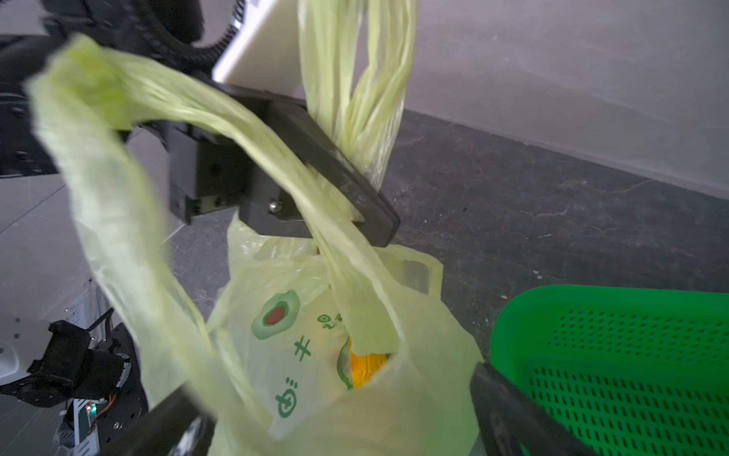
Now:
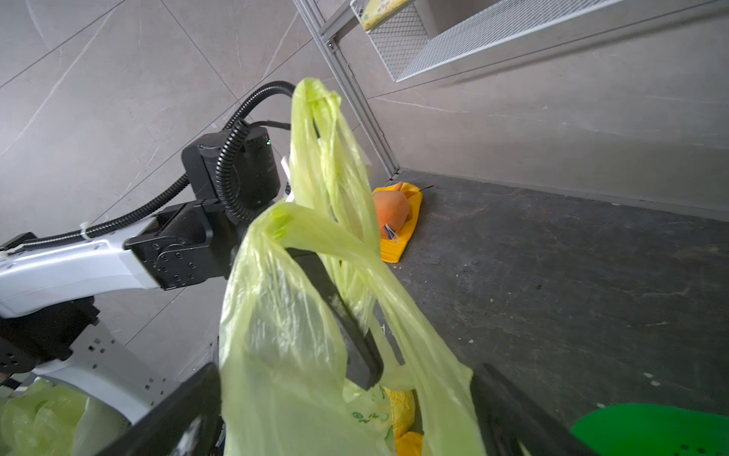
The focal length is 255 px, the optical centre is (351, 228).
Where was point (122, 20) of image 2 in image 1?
out of view
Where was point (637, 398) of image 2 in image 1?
[527, 287]
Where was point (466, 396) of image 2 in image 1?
moved
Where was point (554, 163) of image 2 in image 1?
[487, 101]
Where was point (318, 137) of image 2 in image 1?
moved
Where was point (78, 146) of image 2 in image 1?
out of view
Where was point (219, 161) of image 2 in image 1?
moved
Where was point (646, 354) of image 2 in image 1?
[535, 257]
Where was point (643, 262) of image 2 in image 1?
[540, 190]
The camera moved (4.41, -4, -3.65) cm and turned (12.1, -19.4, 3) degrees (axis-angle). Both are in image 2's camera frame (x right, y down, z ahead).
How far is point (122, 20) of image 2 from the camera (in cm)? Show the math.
Match in image 1: out of view, so can't triangulate
Depth ≈ 52.7 cm
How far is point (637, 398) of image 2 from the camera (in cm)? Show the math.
Match in image 1: (527, 287)
Lens distortion: small, but non-square pixels can throw off triangulation
Depth ≈ 25.0 cm
